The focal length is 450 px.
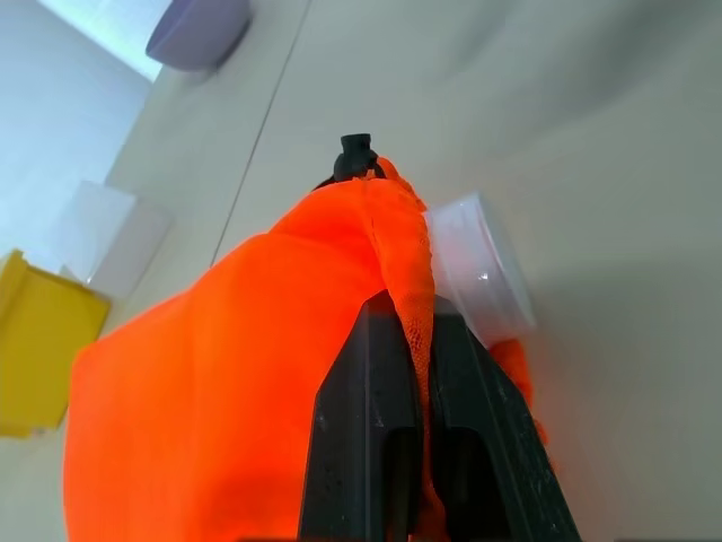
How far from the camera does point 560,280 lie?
12.1 centimetres

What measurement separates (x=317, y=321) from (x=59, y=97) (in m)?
0.932

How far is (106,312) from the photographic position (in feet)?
1.230

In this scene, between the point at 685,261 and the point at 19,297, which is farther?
the point at 19,297

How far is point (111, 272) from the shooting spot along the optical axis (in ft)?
1.132

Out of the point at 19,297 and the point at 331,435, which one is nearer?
the point at 331,435

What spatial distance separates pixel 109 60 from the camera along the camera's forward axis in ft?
2.841

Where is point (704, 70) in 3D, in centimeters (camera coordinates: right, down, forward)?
(9.3, -5.5, 12.0)

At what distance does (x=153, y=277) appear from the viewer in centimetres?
34.5

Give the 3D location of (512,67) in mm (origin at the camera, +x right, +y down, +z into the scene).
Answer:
(58, -80, 172)

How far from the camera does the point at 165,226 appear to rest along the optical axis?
36.5 cm

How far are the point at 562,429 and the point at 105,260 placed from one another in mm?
341

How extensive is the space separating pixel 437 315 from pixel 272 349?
0.052 meters

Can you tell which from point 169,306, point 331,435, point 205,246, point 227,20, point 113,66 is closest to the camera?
point 331,435

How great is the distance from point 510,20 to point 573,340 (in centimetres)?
14.2

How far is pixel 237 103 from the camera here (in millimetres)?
385

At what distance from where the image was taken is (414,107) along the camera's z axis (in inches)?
8.05
